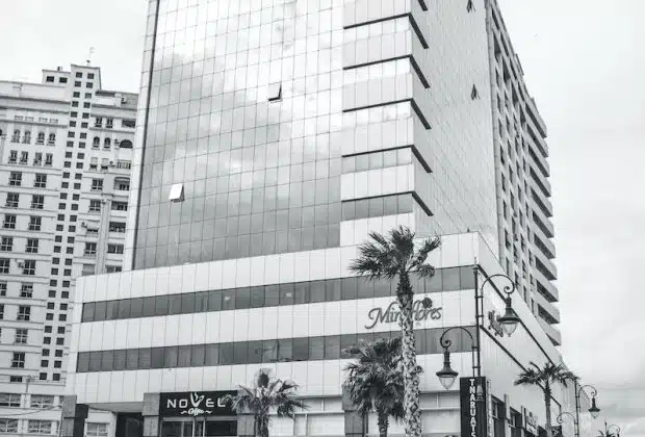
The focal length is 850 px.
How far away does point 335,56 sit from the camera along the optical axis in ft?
236

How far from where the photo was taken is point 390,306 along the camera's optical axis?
201 ft

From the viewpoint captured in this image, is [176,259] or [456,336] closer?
[456,336]

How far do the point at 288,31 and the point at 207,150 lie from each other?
499 inches

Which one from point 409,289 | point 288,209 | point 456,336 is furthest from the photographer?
point 288,209

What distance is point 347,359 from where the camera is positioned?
2427 inches

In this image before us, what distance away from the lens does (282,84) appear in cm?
7362

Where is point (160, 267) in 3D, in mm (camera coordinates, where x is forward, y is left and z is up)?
(72000, 13668, -4175)

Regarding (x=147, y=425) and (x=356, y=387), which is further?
(x=147, y=425)

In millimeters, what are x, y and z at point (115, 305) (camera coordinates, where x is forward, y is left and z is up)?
(72188, 17493, -7358)

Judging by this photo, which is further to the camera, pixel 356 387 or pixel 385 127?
pixel 385 127

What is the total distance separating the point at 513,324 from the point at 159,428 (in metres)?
45.2

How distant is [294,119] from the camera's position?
237 ft

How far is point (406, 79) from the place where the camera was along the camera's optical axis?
2667 inches

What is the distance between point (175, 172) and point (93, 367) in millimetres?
18539

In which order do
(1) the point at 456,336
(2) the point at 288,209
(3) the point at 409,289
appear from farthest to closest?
(2) the point at 288,209
(1) the point at 456,336
(3) the point at 409,289

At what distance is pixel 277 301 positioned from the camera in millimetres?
65812

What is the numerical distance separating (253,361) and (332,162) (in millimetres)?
17082

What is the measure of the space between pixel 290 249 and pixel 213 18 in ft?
81.3

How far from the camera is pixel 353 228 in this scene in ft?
218

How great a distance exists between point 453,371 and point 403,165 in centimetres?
3412

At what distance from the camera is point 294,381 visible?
6319 centimetres

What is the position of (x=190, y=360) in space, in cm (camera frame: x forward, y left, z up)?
(6781, 1047, -1130)
